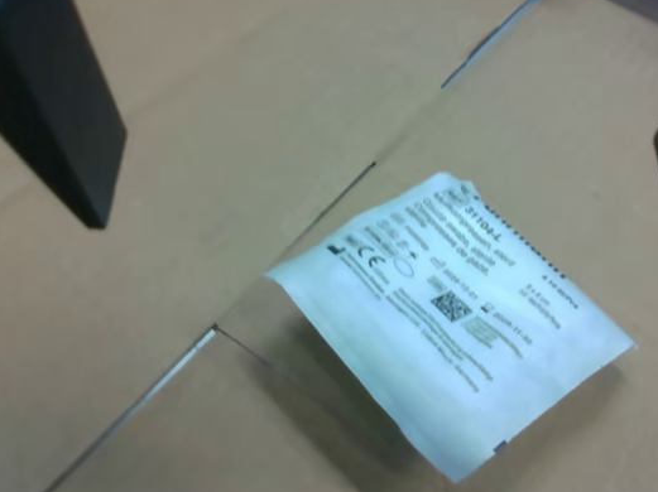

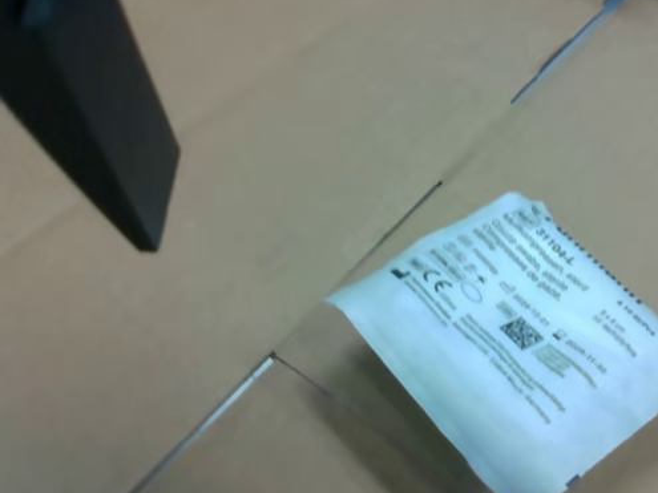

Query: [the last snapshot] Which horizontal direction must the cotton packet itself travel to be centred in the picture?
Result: left
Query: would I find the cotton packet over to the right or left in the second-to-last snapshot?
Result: right
